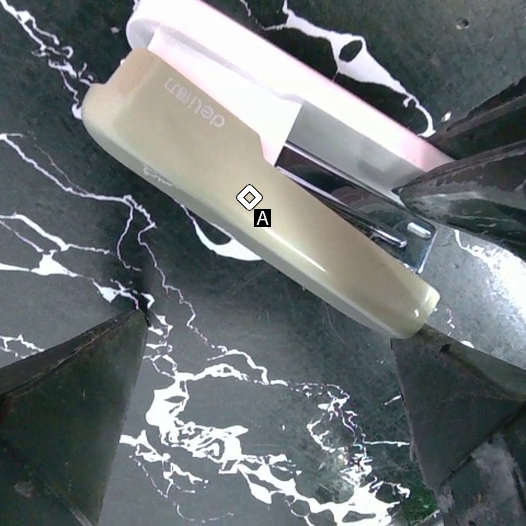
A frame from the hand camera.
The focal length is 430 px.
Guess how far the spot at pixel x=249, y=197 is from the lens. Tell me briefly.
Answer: The spot at pixel x=249, y=197 sits 3.9 inches from the camera.
